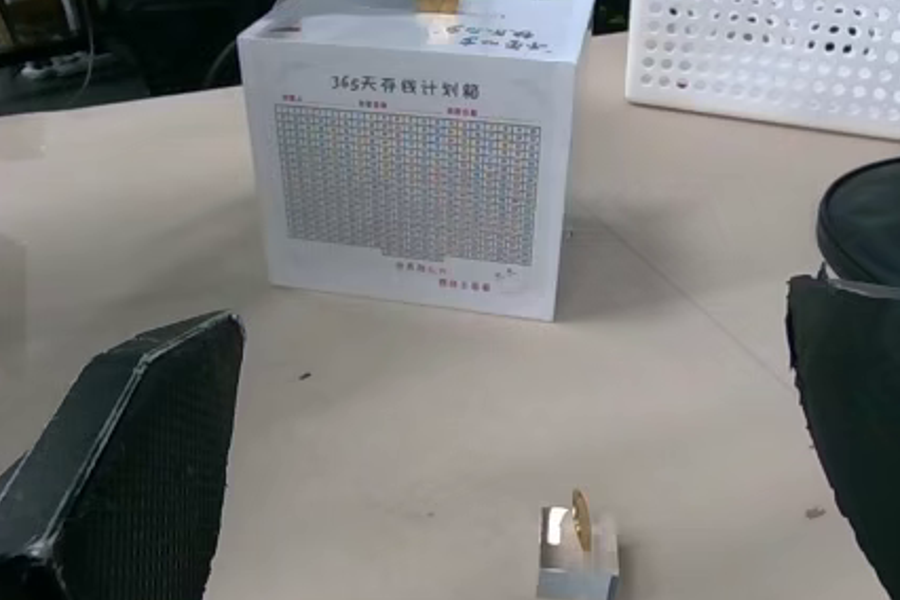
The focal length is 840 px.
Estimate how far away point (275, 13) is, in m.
0.43
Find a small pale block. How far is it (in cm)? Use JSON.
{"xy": [575, 575], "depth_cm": 30.1}
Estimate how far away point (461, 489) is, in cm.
35.2
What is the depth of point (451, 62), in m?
0.38
